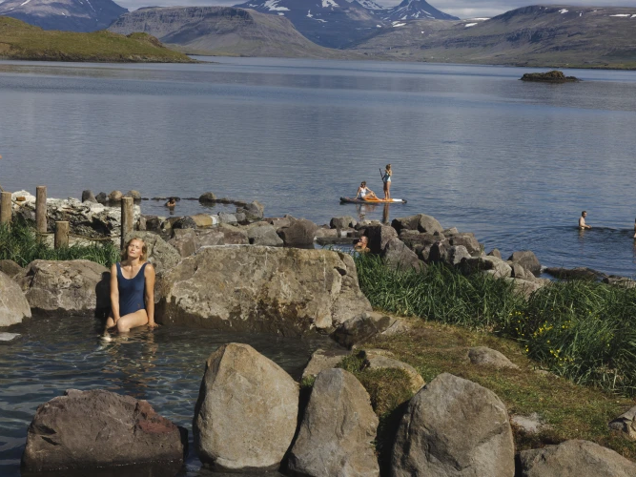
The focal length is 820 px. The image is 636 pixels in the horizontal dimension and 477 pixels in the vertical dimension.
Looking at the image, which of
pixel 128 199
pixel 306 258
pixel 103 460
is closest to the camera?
pixel 103 460

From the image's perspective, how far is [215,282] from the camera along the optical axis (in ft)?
57.1

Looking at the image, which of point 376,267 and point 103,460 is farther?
point 376,267

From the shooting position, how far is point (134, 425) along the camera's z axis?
36.9ft

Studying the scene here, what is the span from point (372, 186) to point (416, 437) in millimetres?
40924

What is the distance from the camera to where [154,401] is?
13.3 m

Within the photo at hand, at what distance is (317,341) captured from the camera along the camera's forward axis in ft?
55.5

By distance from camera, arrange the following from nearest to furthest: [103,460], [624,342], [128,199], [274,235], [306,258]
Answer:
[103,460] → [624,342] → [306,258] → [128,199] → [274,235]

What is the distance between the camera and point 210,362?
11.6m

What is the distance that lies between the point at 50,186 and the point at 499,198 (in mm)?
25601

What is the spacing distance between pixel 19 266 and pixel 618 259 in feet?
81.8

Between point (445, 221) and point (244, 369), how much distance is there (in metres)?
30.6

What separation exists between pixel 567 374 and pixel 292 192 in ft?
111

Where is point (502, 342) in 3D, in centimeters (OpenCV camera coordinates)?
(367, 205, 1631)

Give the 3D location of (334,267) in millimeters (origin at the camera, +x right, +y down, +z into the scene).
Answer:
(346, 623, 17526)

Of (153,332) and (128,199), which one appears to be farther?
(128,199)

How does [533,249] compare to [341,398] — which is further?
[533,249]

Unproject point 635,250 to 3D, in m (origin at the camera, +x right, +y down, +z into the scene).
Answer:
(13.98, 0.53, 36.31)

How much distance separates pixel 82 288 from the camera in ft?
57.9

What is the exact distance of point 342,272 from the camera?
17.7m

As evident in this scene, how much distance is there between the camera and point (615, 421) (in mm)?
11520

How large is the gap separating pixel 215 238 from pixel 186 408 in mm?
16490

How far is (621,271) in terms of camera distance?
32.3 metres
